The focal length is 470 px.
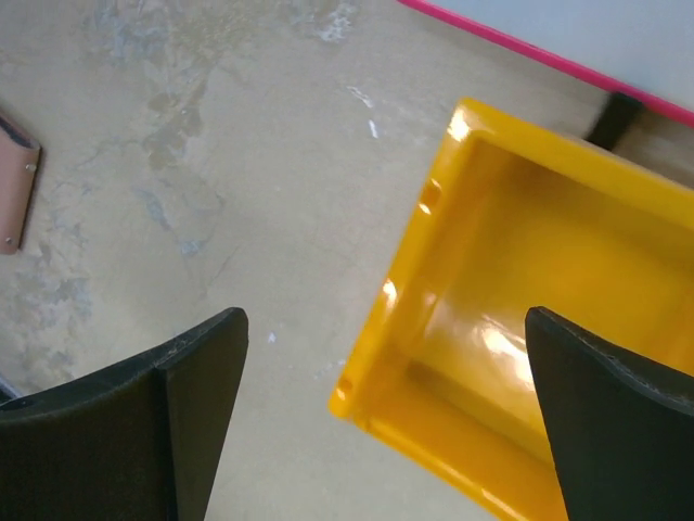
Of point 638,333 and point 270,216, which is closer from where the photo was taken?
point 638,333

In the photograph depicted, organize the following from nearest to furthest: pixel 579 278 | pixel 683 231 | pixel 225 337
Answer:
1. pixel 225 337
2. pixel 683 231
3. pixel 579 278

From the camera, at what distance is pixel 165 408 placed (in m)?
0.098

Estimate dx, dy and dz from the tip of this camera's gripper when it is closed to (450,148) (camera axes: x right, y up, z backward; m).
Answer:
(0.023, 0.056, -0.010)

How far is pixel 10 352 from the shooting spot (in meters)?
0.477

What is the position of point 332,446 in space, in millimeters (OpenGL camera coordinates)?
(-9, -123, -312)

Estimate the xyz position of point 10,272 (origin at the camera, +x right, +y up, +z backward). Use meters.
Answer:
(-0.301, -0.011, -0.448)

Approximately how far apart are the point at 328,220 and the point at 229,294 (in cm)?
9.6

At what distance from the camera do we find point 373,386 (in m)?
0.217

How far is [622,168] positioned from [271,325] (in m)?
0.234

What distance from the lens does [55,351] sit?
1.447 ft

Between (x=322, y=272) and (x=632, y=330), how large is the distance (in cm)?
17.1

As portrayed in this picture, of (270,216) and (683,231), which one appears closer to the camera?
(683,231)

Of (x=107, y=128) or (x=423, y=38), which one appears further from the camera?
(x=107, y=128)

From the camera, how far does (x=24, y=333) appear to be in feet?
1.504

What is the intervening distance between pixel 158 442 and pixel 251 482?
0.966 ft

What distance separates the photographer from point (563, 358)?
0.112m

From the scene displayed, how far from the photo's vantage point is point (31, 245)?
0.424 m

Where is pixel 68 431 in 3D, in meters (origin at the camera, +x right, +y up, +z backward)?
(-0.040, -0.024, -0.070)

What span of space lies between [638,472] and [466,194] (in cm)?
12.7

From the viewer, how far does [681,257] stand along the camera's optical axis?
0.194m

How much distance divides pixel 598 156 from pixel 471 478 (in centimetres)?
16.0

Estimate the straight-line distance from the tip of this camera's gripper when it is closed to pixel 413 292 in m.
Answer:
0.049

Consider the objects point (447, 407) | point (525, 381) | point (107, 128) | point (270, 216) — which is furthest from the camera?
point (107, 128)

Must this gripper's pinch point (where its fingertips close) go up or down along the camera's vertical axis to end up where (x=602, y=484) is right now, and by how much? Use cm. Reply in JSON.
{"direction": "down", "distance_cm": 2.8}

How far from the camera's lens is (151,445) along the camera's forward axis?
0.305ft

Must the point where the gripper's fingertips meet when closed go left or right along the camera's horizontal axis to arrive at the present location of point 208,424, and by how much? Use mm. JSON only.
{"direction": "left", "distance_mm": 47}
